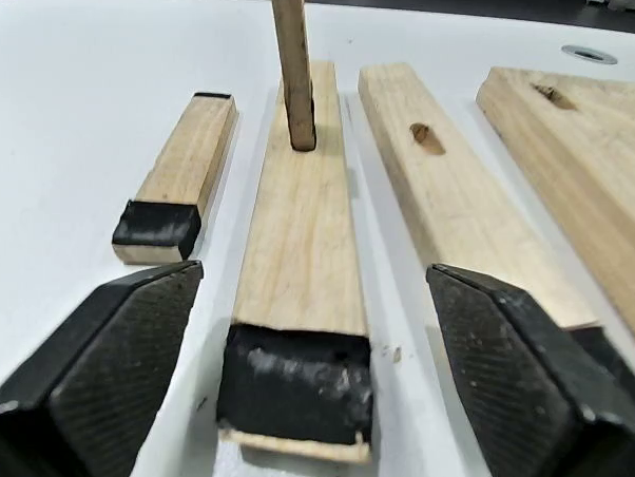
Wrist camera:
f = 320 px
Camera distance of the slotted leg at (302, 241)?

0.11 metres

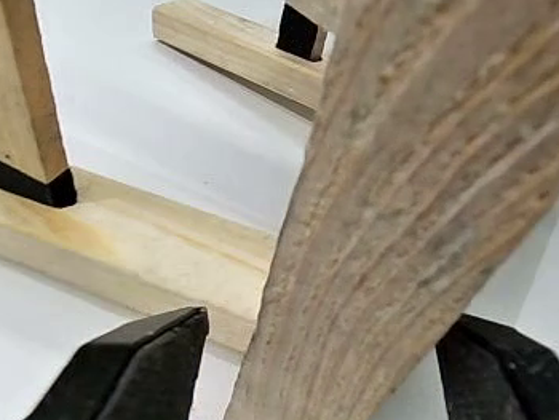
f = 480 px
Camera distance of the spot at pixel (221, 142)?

0.27 metres

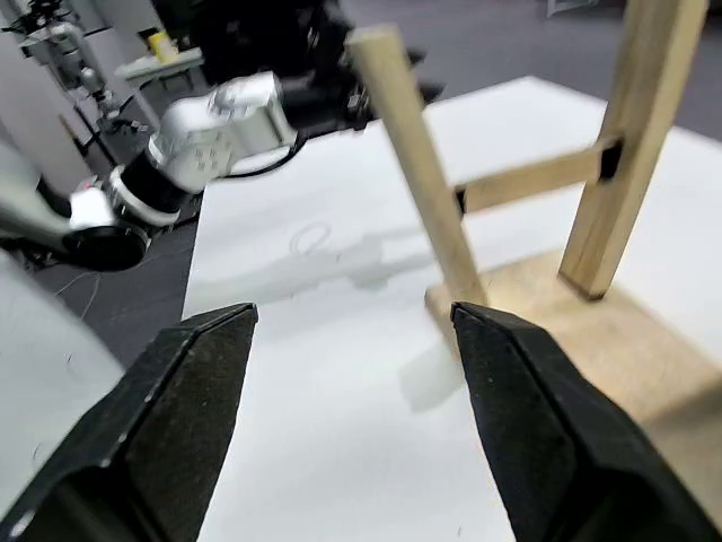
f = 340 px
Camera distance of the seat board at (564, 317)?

0.26 metres

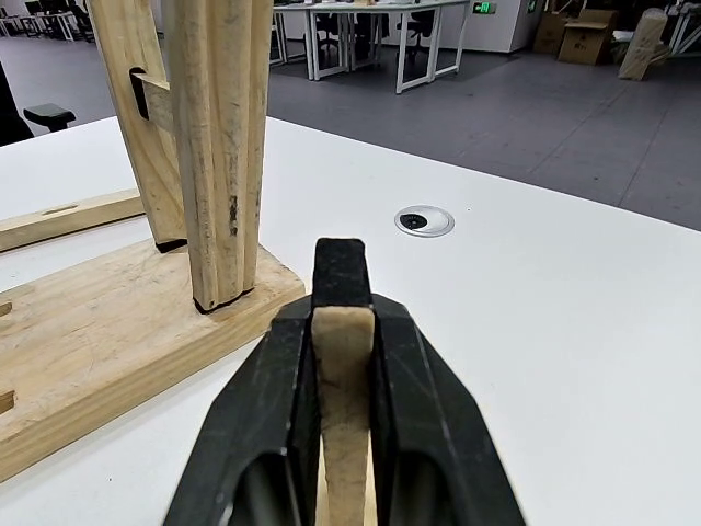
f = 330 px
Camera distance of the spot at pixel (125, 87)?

0.21 metres

